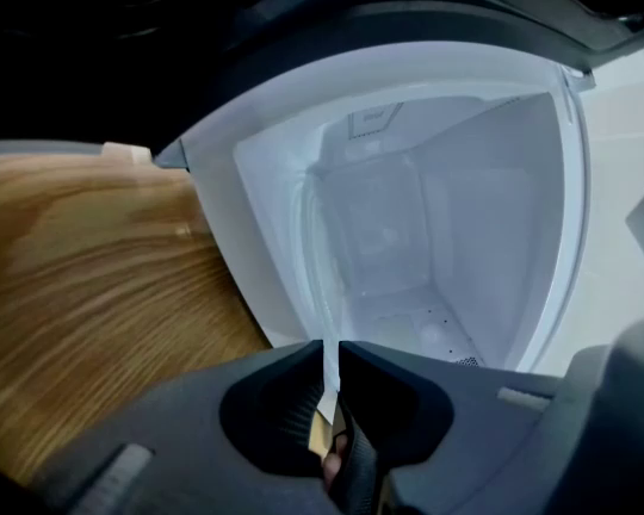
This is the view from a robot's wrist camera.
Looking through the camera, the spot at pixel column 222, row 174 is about 7.2 cm away.
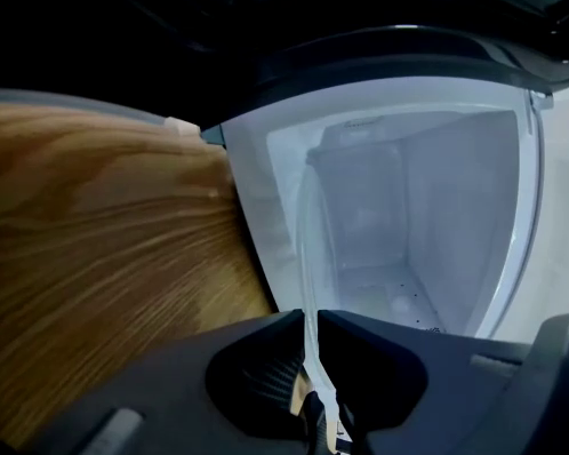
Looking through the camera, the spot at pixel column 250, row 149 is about 9.7 cm away.
